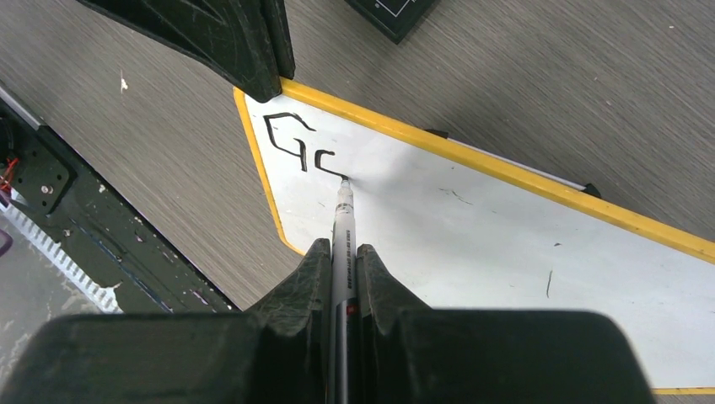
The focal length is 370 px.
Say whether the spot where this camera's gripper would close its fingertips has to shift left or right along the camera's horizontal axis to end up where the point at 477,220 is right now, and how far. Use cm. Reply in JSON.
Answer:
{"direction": "right", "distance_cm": 6.1}

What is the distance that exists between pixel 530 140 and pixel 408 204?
6.94 inches

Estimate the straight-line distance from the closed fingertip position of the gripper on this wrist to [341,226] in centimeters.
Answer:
1.0

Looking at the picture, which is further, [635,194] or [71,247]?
[71,247]

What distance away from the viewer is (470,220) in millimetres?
172

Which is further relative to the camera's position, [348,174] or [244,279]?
[244,279]

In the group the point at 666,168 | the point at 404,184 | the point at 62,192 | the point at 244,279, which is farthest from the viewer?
the point at 62,192

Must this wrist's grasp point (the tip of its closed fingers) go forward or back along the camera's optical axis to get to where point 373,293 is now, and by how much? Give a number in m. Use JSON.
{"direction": "back", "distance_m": 0.057}

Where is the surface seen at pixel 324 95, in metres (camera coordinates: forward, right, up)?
(0.148, -0.012, 0.045)

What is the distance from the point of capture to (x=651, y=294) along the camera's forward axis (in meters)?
0.163

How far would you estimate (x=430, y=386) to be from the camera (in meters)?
0.033

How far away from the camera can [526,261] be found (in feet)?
0.596

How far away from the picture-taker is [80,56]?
1.260 ft

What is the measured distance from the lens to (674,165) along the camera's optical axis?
281 mm

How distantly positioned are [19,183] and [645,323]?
58.8cm

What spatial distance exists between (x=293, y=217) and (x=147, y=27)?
0.156 m

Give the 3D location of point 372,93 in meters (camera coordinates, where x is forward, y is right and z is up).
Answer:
(0.323, 0.017, 0.101)

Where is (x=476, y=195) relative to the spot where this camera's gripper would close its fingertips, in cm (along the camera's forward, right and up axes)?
(0.6, 5.6, 2.3)

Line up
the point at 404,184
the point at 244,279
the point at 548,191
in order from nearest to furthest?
the point at 548,191 → the point at 404,184 → the point at 244,279

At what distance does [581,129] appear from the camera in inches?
11.48

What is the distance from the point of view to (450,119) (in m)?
0.313

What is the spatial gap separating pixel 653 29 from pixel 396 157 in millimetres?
261

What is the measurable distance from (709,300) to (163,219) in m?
0.429

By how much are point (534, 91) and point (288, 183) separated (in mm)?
216

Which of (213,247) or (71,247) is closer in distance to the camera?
(213,247)

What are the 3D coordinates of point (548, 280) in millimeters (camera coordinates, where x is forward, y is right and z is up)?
(188, 101, -39)

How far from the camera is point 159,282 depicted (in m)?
0.404
